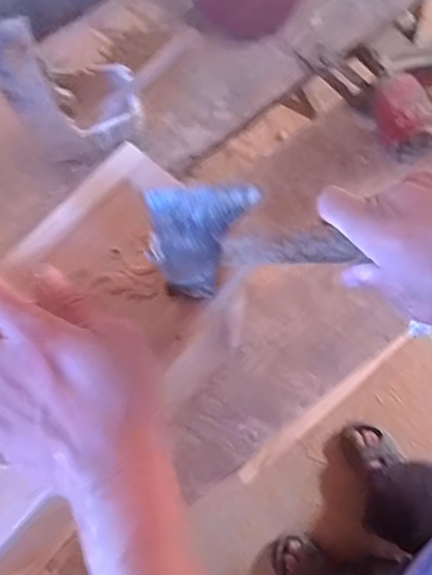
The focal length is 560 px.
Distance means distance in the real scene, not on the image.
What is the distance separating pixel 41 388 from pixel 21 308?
4.5cm

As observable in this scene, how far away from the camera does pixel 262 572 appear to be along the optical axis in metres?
1.30

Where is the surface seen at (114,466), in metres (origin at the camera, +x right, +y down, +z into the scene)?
(-0.053, 0.093, 0.295)

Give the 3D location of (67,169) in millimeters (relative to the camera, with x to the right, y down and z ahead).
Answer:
(-211, -167, 778)

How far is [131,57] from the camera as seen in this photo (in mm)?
826

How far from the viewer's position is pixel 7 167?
784 millimetres

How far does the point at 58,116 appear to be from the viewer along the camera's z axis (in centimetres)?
65.6

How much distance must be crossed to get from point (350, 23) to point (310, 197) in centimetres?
30.0

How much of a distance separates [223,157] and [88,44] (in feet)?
2.41

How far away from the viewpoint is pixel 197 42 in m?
0.81

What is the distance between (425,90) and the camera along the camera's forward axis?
74.8 centimetres

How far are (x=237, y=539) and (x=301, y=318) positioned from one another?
0.82 metres

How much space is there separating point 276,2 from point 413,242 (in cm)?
67.9

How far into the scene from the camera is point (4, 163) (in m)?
0.79

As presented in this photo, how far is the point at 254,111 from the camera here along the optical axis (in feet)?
2.61

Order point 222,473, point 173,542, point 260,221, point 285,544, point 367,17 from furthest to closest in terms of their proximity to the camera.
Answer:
point 285,544, point 367,17, point 260,221, point 222,473, point 173,542

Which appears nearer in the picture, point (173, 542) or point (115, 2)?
point (173, 542)

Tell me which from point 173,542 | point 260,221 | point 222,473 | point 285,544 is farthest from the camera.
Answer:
point 285,544

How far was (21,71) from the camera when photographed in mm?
605

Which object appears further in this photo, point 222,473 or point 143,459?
point 222,473

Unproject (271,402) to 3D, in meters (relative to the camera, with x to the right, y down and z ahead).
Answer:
(0.068, 0.141, 0.695)

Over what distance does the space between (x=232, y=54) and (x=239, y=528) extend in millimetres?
1044

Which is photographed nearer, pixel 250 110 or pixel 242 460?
pixel 242 460
